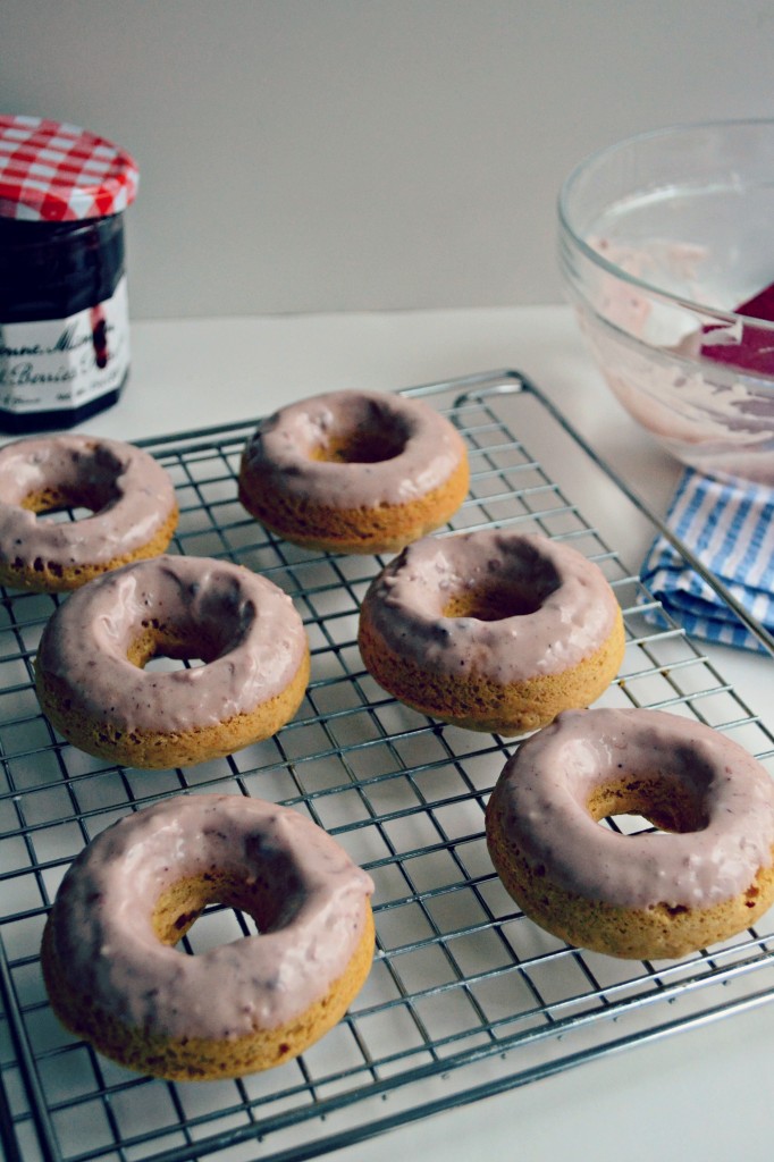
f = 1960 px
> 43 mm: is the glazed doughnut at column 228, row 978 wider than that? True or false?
true
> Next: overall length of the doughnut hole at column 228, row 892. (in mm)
The true length of the doughnut hole at column 228, row 892, not its pixel size, is 36 mm.
